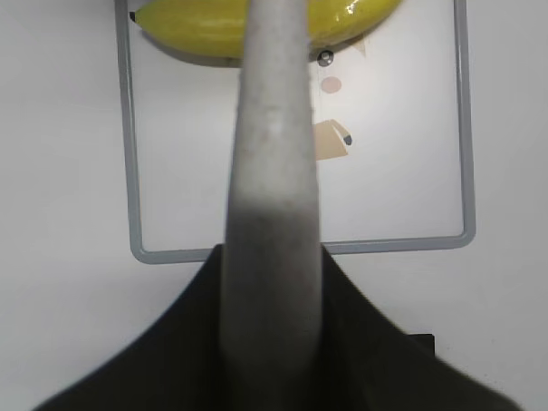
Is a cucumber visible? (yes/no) no
